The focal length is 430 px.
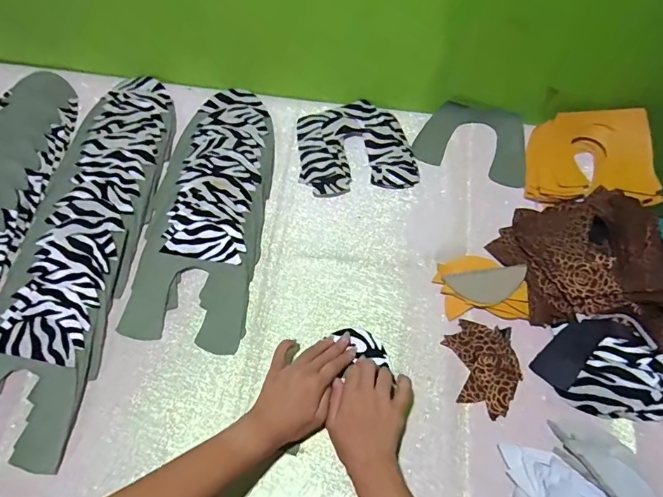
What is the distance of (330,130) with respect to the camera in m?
0.651

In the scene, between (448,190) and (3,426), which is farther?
(448,190)

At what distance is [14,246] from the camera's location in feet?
1.891

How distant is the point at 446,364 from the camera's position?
52.3 cm

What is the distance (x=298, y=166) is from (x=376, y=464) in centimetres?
40.8

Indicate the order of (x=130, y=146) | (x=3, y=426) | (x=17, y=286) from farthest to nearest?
(x=130, y=146)
(x=17, y=286)
(x=3, y=426)

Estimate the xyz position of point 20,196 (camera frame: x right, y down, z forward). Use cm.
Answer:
(-43.7, -7.3, 59.8)

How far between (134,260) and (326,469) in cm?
35.8

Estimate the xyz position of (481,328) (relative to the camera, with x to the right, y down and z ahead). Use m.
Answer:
(0.186, 0.100, 0.536)

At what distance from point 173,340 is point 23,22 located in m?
1.386

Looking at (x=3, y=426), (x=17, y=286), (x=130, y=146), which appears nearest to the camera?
(x=3, y=426)

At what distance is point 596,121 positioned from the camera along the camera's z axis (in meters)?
0.611

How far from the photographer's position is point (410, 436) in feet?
1.622

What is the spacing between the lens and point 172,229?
58.3 cm

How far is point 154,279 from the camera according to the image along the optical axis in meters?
0.561

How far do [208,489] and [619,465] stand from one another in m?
0.421

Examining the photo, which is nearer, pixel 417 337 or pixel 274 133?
pixel 417 337

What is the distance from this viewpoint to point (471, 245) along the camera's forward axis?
23.17 inches

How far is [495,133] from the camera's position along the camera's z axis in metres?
0.662

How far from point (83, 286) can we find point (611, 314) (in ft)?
2.156

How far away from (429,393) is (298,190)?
324 millimetres

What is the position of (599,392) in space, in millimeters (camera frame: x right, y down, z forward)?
(303, 163, 491)

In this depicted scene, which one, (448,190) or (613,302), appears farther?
(448,190)
